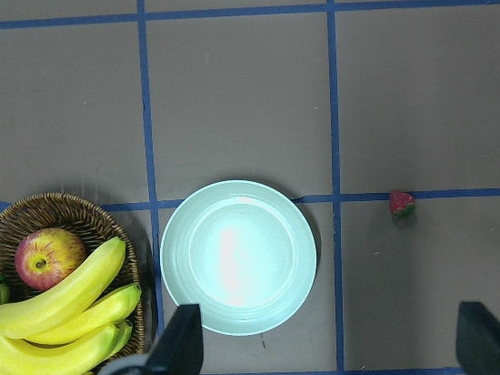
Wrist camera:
Prompt: I need the distance from the fingertips to the plate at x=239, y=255.
Response: About 40.2 cm

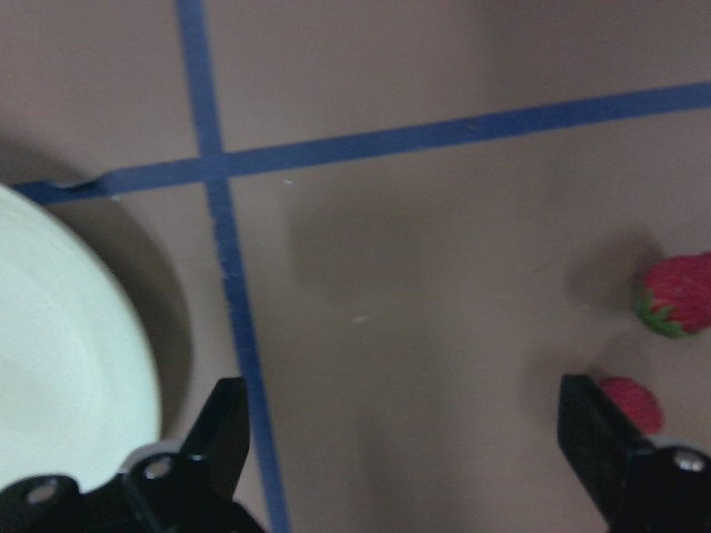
Prompt: I need the distance from the fingertips to the plate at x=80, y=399.
Response: About 14.8 cm

